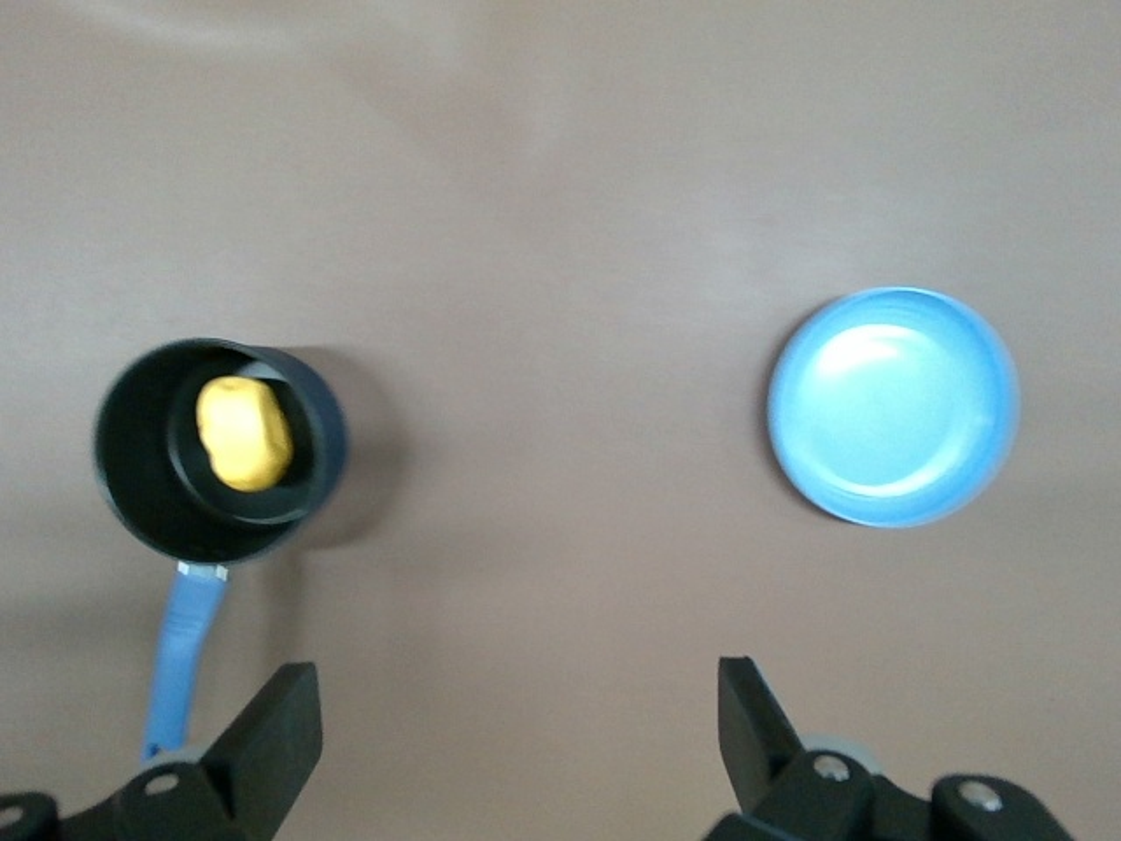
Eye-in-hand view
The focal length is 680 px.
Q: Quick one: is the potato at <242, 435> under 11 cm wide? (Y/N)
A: Y
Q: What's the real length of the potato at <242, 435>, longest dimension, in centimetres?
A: around 9 cm
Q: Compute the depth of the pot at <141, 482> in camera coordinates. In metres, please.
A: around 0.55 m
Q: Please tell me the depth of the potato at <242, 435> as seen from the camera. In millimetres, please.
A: around 531 mm
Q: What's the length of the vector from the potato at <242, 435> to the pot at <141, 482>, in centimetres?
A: around 10 cm
